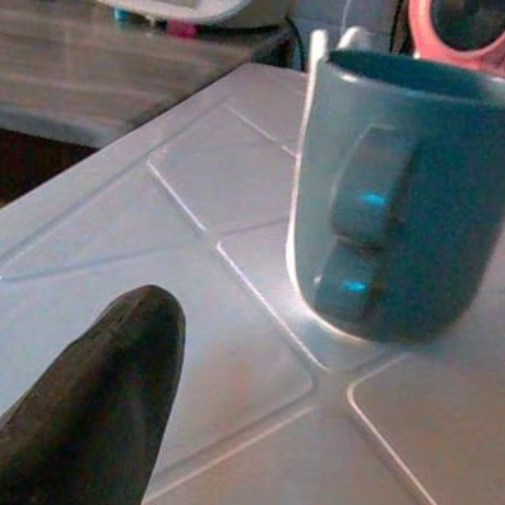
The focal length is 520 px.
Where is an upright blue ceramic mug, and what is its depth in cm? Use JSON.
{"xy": [412, 200], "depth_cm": 15.4}
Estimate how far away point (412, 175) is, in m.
0.15
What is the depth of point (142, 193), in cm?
26.5
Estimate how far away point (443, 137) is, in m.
0.15
